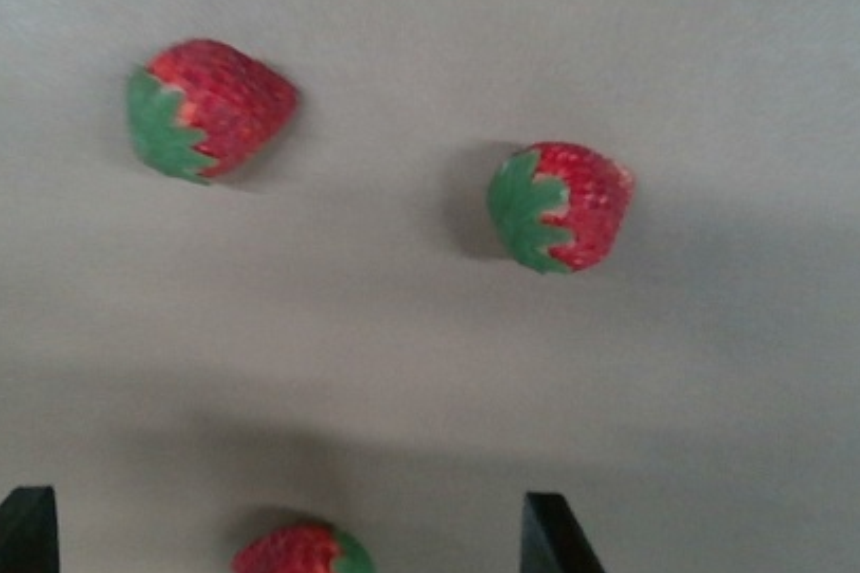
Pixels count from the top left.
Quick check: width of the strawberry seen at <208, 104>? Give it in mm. The physical width of the strawberry seen at <208, 104> comes out to 32 millimeters.
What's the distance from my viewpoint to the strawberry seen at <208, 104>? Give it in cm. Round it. The distance between the lens and the strawberry seen at <208, 104> is 17 centimeters.
